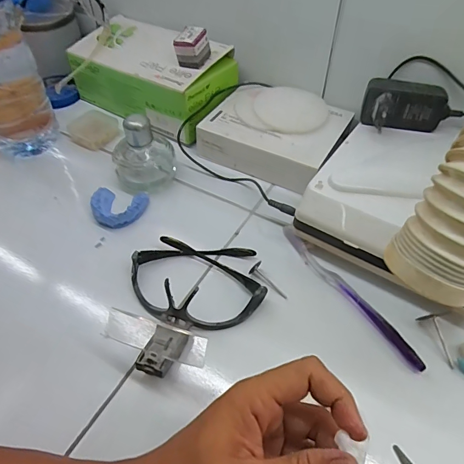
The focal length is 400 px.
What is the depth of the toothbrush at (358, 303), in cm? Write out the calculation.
Edge pixels: (283, 230), (426, 369)
Physical size parallel to the image plane ≈ 19.1 cm
Size in pixels = √((426 - 283)² + (369 - 230)²) = 199 px
Depth = focal length × physical size / size in pixels = 400 × 19.1 / 199 = 38.4 cm
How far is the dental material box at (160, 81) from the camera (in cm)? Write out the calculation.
Edge pixels: (80, 40), (222, 101)
Physical size parallel to the image plane ≈ 22.4 cm
Size in pixels = √((222 - 80)² + (101 - 40)²) = 155 px
Depth = focal length × physical size / size in pixels = 400 × 22.4 / 155 = 57.8 cm
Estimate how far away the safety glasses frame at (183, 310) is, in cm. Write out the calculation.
Edge pixels: (131, 271), (267, 292)
Physical size parallel to the image plane ≈ 13.2 cm
Size in pixels = √((267 - 131)² + (292 - 271)²) = 138 px
Depth = focal length × physical size / size in pixels = 400 × 13.2 / 138 = 38.3 cm
